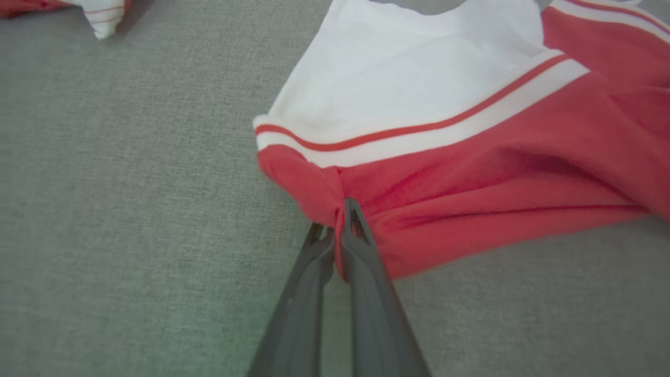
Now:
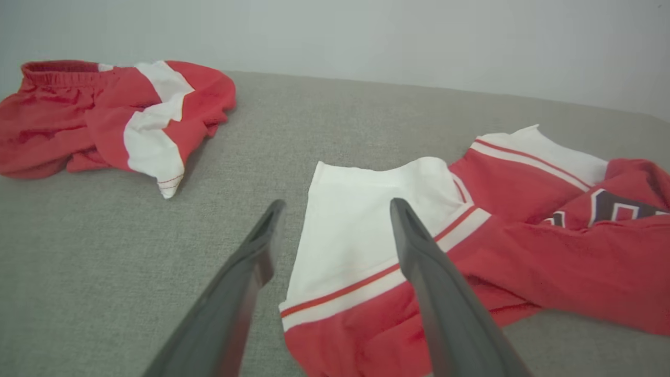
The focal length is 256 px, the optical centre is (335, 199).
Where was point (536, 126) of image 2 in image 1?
[635, 4]
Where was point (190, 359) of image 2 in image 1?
on the gripper
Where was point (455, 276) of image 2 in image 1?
on the gripper
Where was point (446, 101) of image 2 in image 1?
out of view
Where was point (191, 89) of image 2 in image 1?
out of view
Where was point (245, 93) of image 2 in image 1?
out of view
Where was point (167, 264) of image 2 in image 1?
[92, 121]
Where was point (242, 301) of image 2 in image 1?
on the gripper
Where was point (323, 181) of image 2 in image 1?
[322, 27]
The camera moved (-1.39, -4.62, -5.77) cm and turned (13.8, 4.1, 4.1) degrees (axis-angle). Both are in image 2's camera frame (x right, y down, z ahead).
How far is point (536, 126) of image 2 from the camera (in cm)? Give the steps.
In image 1: (635, 4)
Lens distortion: too large to triangulate
Depth ≈ 32.2 cm
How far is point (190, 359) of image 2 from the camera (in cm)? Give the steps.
In image 1: it moves with the camera, so can't triangulate
Depth ≈ 5.4 cm
